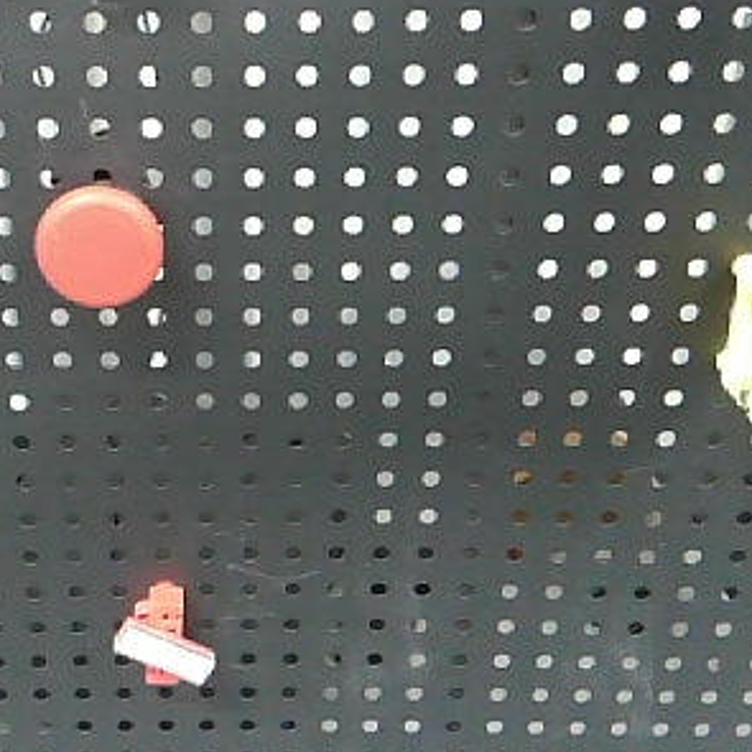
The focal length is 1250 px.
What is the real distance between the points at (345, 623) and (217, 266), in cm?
14.8
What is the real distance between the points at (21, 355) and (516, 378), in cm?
16.5
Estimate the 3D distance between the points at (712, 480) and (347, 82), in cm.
19.4
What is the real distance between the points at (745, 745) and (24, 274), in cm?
33.3
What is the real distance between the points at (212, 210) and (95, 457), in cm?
9.8
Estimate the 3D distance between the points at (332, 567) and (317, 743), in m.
0.082
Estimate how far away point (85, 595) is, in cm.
45.9
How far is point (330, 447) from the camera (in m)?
0.433
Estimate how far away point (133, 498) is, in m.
0.443
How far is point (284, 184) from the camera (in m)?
0.390
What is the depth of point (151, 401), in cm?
42.6
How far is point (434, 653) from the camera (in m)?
0.471
